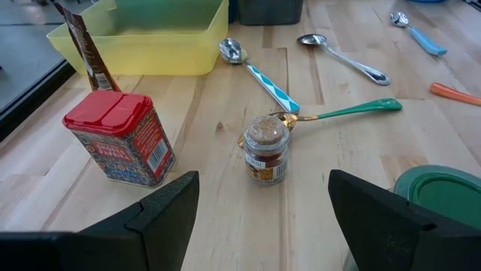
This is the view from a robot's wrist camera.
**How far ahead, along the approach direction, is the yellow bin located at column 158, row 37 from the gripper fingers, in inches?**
Around 10.4 inches.

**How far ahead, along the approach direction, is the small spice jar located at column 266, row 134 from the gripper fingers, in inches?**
Around 3.6 inches.

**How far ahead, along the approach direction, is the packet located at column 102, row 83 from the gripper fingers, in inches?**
Around 8.2 inches.

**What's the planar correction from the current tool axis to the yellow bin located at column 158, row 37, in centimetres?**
Left 12.8 centimetres; up 7.2 centimetres.

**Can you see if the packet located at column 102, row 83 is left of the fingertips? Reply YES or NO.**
YES.

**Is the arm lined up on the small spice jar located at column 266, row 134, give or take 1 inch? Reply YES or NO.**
YES.

